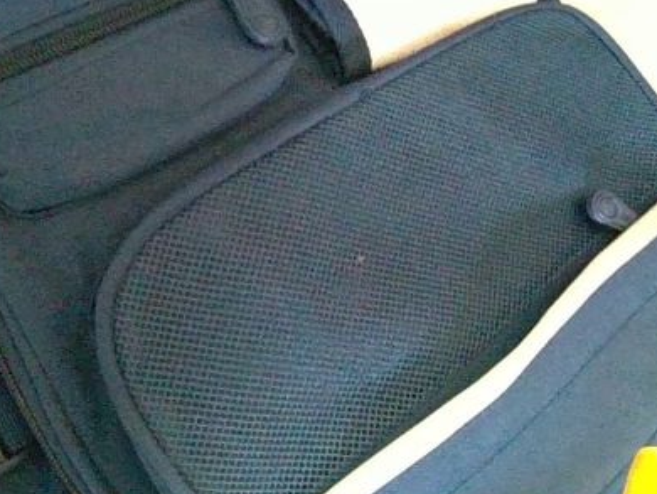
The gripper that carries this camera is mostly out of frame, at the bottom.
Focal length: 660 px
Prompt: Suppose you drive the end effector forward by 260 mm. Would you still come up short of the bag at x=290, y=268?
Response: No

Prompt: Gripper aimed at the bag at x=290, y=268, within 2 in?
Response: Yes

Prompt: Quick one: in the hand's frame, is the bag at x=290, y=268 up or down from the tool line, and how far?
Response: Down 23 mm

